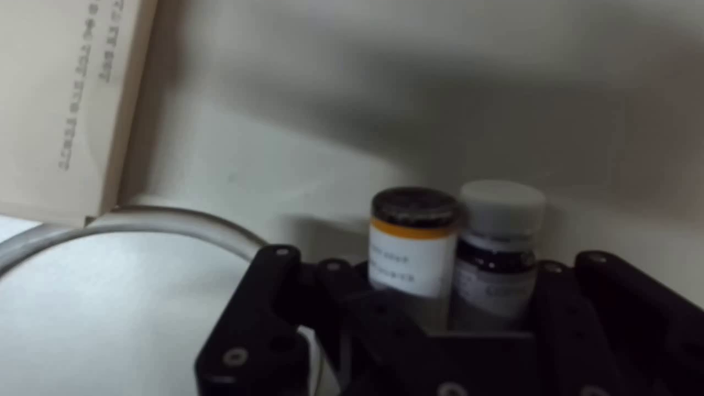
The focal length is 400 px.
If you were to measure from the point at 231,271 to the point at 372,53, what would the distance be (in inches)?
4.22

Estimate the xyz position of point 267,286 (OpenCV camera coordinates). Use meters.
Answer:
(-0.024, 0.024, 0.111)

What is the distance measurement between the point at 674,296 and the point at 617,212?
10.8 centimetres

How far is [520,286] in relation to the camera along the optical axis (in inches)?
4.36

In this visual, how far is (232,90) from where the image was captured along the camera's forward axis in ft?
0.518

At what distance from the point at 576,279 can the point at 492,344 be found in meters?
0.044

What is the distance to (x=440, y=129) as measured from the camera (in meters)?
0.180

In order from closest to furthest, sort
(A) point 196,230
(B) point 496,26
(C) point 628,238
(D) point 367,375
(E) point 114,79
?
1. (D) point 367,375
2. (E) point 114,79
3. (A) point 196,230
4. (B) point 496,26
5. (C) point 628,238

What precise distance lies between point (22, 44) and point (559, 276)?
16.8cm

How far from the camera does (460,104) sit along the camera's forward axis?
18.1 cm

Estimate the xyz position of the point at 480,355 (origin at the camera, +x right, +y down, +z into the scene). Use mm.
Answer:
(28, 35, 90)

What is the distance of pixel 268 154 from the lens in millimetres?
163

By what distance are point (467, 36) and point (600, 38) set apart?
7.0 cm

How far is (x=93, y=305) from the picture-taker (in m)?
0.152

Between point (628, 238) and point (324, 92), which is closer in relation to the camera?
point (324, 92)

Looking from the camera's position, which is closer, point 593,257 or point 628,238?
point 593,257

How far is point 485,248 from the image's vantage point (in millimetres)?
119

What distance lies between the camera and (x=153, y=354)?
159mm

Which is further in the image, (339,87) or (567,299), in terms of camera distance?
(339,87)

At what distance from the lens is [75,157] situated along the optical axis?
4.76 inches

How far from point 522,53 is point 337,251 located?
0.406 ft

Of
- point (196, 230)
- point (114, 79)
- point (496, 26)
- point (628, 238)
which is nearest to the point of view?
point (114, 79)

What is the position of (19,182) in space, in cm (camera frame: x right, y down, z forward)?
(-9.8, -0.5, 11.8)
